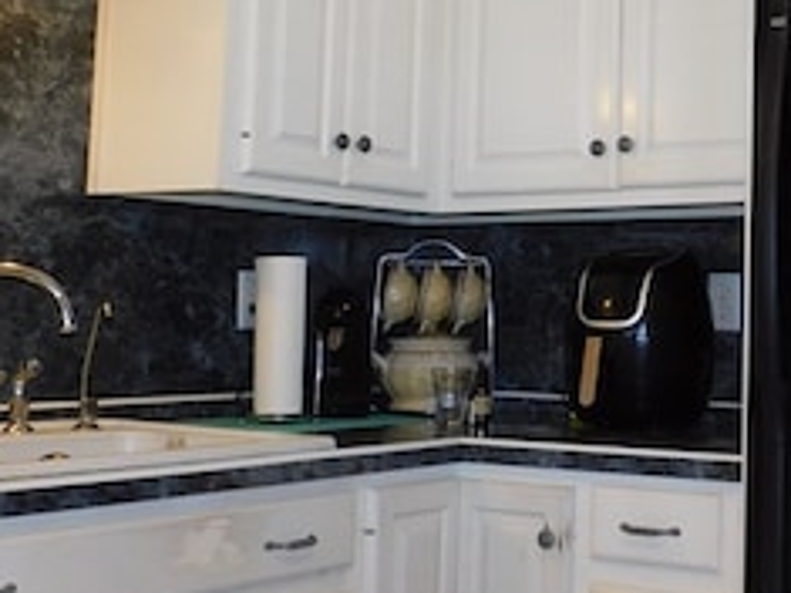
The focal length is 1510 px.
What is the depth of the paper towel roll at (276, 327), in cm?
301.4
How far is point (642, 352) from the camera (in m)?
2.89
